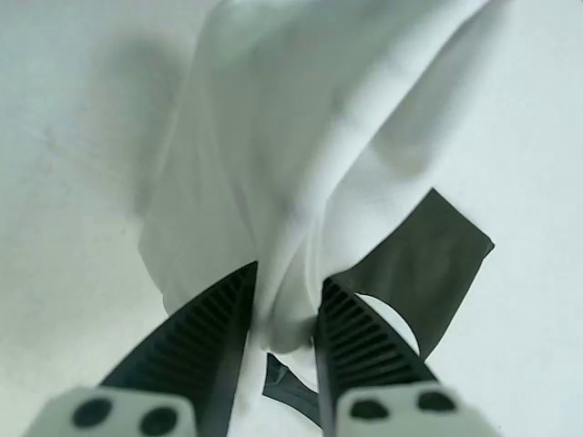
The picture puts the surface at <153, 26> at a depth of 0.226 meters.
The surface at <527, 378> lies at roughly 0.350 meters from the camera.
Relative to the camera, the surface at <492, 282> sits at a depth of 0.322 meters.
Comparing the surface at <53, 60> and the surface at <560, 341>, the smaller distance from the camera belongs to the surface at <53, 60>.
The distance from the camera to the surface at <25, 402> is 0.240 meters.
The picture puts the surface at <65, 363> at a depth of 0.243 meters.
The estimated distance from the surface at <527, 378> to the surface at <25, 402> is 0.372 meters.
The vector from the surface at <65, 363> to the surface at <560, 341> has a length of 0.379 meters.
